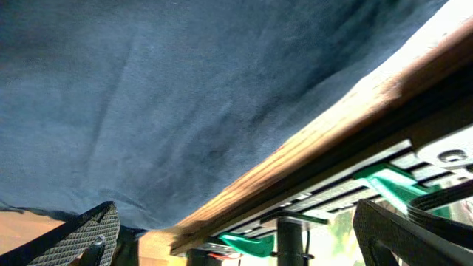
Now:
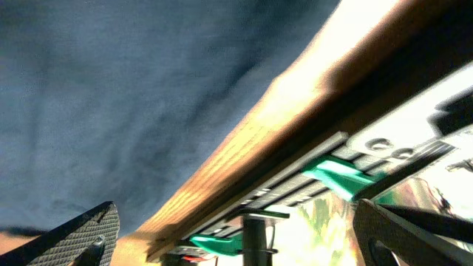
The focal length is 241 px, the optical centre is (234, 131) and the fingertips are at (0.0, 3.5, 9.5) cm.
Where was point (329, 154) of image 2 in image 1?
[388, 162]
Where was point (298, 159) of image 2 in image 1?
[353, 165]
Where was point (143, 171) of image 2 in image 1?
[194, 168]
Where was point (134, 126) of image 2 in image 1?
[194, 124]
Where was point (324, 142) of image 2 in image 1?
[384, 149]
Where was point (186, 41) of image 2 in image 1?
[265, 42]
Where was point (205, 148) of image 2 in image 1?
[266, 150]
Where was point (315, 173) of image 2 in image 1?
[370, 180]
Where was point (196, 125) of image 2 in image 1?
[261, 126]
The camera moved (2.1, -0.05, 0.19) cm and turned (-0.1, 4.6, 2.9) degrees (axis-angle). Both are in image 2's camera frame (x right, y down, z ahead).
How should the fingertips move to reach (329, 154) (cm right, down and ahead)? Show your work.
Match in image 1: (388, 162)
Lens distortion: small
With the camera's turn undone = (388, 162) rotated by (0.1, -4.6, -2.9) degrees = (363, 153)
Shift in x = 363 - 329 = 34 px
Pixels from centre = 363 - 234 = 129 px
Depth = (focal length × move right - pixels from centre × move ahead) / shift = (241 × 2.1 - 129 × 0.19) / 34 = (506.1 - 24.51) / 34 = 481.59 / 34 = 14.2 cm
Right of the camera = (x - centre x) × depth / focal length = (329 - 234) × 14.2 / 241 = 5.6 cm
Down from the camera = (y - centre y) × depth / focal length = (154 - 131) × 14.2 / 241 = 1.4 cm
From the fingertips = (right, down, depth) - fingertips = (5.6, 1.4, 14.2) - (0.0, 3.5, 9.5) = (5.6, -2.1, 4.7) cm
If I closed now, would that point be between the fingertips? no
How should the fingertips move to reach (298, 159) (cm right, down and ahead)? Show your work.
Match in image 1: (353, 165)
Lens distortion: small
With the camera's turn undone = (353, 165) rotated by (0.1, -4.6, -2.9) degrees = (331, 158)
Shift in x = 331 - 298 = 33 px
Pixels from centre = 331 - 234 = 97 px
Depth = (focal length × move right - pixels from centre × move ahead) / shift = (241 × 2.1 - 97 × 0.19) / 33 = (506.1 - 18.43) / 33 = 487.67 / 33 = 14.8 cm
Right of the camera = (x - centre x) × depth / focal length = (298 - 234) × 14.8 / 241 = 3.9 cm
Down from the camera = (y - centre y) × depth / focal length = (159 - 131) × 14.8 / 241 = 1.7 cm
From the fingertips = (right, down, depth) - fingertips = (3.9, 1.7, 14.8) - (0.0, 3.5, 9.5) = (3.9, -1.8, 5.3) cm
If I closed now, would that point be between the fingertips? no
